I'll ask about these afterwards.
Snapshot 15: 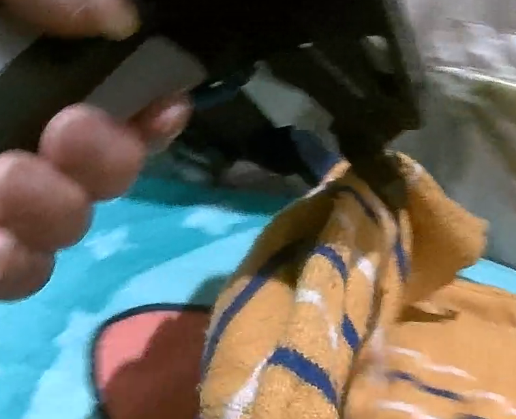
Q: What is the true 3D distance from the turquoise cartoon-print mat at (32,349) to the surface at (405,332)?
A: 270 millimeters
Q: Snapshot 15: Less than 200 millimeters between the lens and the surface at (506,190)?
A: nope
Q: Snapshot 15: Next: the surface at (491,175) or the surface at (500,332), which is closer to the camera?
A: the surface at (500,332)
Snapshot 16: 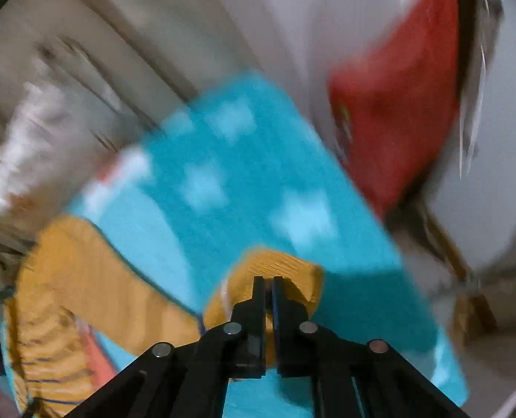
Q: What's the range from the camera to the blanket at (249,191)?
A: 216 millimeters
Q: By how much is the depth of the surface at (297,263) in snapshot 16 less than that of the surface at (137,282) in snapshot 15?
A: 203 millimeters
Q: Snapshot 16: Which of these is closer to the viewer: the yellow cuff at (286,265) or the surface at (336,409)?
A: the surface at (336,409)
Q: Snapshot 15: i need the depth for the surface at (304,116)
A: 365 millimeters
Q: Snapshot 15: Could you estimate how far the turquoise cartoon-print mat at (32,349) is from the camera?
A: 272 millimeters
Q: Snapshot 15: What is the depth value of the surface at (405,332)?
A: 244 millimeters
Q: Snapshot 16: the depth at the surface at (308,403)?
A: 110 millimeters
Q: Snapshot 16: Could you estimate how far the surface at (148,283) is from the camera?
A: 199 millimeters
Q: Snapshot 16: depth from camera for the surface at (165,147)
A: 289 millimeters
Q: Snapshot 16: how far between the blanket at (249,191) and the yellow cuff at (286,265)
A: 105 millimeters
